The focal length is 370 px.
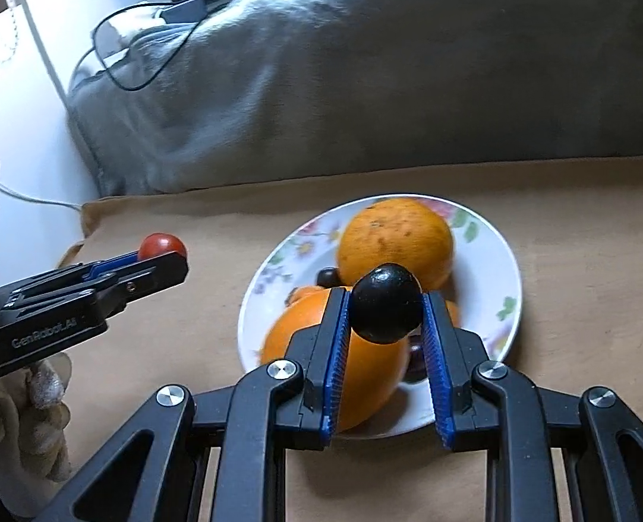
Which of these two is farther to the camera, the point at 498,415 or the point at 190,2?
the point at 190,2

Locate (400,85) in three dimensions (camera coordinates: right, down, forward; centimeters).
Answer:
(5.6, -13.0, 24.5)

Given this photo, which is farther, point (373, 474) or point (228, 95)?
point (228, 95)

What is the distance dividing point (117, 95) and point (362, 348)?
0.415 m

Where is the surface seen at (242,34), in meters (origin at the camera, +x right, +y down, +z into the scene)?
(-0.073, -0.184, 0.259)

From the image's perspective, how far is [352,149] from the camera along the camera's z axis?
11.80 inches

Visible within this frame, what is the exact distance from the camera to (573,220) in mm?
217

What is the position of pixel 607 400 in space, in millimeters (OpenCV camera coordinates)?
(59, 34, 58)

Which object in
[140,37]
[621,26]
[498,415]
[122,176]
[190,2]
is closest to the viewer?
[498,415]

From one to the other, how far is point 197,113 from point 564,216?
34.0 cm

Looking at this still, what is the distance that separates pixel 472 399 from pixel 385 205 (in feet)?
0.525

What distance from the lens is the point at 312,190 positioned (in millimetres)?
339

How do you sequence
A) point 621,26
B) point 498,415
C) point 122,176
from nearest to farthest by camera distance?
1. point 498,415
2. point 621,26
3. point 122,176

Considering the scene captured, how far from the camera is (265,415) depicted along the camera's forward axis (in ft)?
0.230

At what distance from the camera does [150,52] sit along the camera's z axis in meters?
0.301

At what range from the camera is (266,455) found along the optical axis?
0.059 meters

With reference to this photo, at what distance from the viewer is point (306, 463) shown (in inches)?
7.38

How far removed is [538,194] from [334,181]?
0.178 m

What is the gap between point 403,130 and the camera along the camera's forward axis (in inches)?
10.83

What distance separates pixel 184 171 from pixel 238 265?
0.451 feet

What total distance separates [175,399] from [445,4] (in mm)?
258

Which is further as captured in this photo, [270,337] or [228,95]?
[228,95]

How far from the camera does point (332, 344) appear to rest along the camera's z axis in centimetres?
9.6
